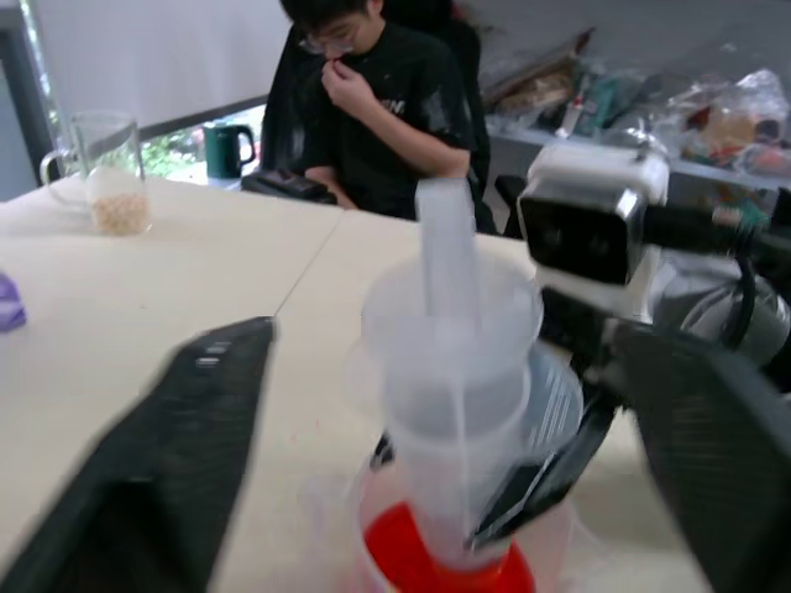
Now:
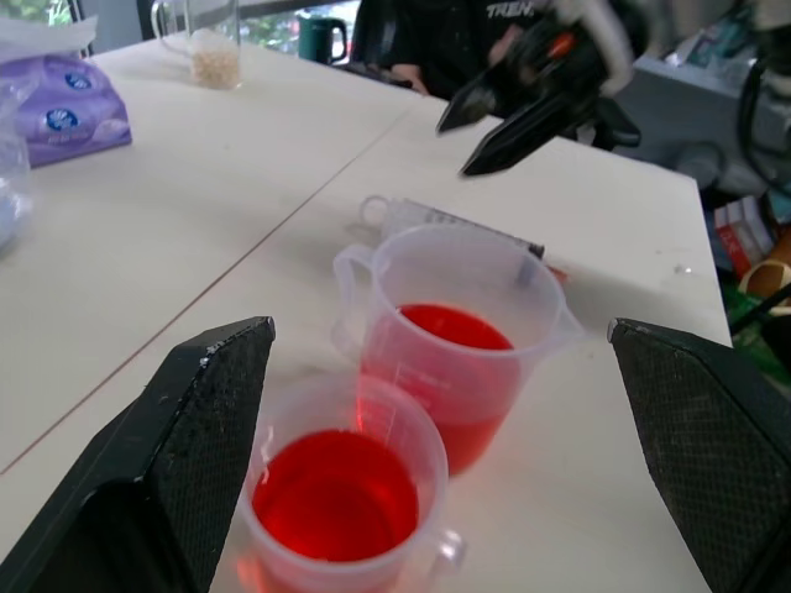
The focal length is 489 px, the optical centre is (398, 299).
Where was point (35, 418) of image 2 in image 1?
out of view
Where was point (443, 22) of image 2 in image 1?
[349, 126]
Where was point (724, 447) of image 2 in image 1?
on the gripper
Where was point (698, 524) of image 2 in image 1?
on the gripper
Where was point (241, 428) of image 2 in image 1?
on the gripper
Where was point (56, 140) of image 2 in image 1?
out of view
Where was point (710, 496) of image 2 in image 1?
on the gripper
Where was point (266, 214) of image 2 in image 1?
hidden
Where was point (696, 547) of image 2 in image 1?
on the gripper
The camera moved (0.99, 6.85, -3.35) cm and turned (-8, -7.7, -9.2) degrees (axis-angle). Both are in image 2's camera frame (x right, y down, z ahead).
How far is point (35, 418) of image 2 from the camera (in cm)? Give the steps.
In image 1: out of view, so can't triangulate
Depth by eye ≈ 23.9 cm
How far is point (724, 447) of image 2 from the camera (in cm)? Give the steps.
In image 1: it moves with the camera, so can't triangulate
Depth by eye ≈ 6.7 cm
